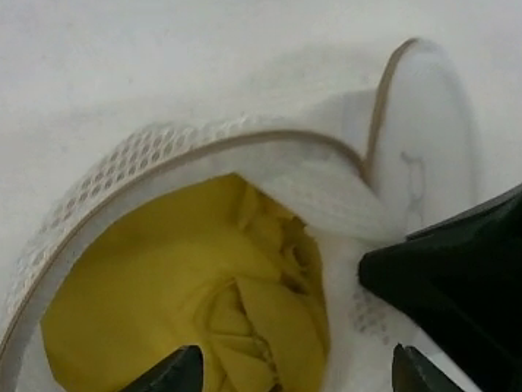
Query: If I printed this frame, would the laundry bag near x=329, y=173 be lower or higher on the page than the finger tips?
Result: Higher
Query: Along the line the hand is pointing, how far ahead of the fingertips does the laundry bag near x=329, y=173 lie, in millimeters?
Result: Approximately 81 millimeters
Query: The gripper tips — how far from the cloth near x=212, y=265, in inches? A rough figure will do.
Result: Approximately 6 inches
